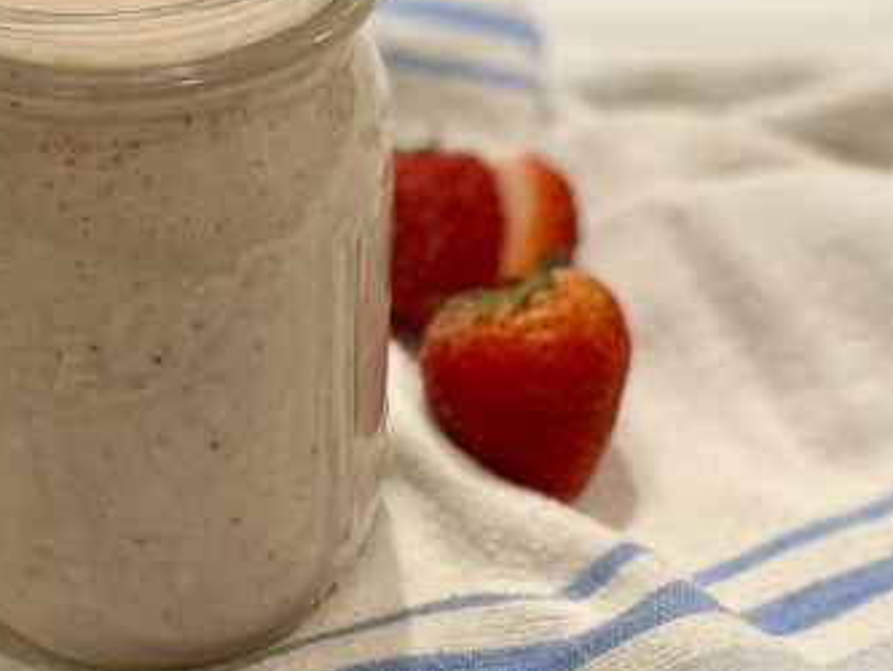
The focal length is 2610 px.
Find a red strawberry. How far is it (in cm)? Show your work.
Pixel: (529, 377)
Edge pixels: (526, 484), (545, 259)
Size in pixels = sqrt((545 - 526)^2 + (484 - 259)^2) = 226 px
Actual size: about 3.8 cm
Depth = focal length * actual size / size in pixels = 2610 * 3.8 / 226 = 43.9 cm
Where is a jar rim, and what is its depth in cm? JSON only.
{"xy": [138, 9], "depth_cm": 35.6}
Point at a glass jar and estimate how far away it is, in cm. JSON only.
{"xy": [138, 240], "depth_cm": 36.3}
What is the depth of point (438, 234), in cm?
48.4
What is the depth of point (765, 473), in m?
0.464
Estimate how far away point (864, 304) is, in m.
0.489
